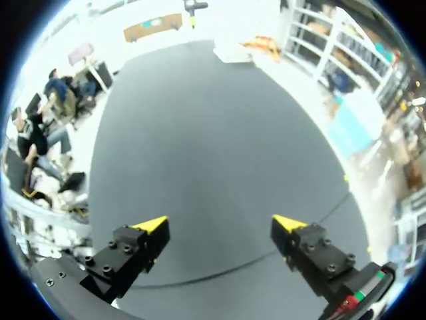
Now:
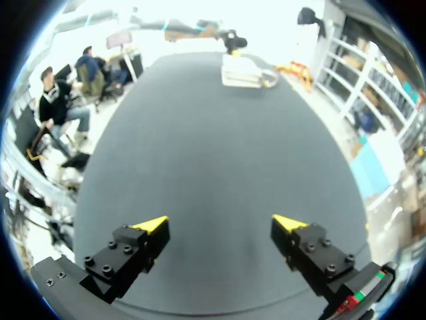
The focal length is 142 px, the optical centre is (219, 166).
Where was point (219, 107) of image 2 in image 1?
[191, 97]
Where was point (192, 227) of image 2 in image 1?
[191, 199]
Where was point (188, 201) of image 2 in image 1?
[183, 179]
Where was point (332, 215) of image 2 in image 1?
[308, 169]
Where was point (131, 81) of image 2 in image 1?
[101, 89]
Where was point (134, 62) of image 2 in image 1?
[100, 71]
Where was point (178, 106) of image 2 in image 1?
[156, 105]
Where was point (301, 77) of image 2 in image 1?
[267, 49]
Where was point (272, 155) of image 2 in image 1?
[243, 128]
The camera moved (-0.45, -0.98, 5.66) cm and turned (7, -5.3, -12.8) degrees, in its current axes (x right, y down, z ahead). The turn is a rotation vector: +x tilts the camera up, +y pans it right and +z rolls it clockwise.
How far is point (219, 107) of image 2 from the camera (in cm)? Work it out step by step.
Same point in image 1: (191, 97)
Lens distortion: too large to triangulate
Estimated depth: about 35.0 cm
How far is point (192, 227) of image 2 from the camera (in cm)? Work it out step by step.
Same point in image 1: (191, 199)
Lens distortion: too large to triangulate
Estimated depth: about 19.5 cm
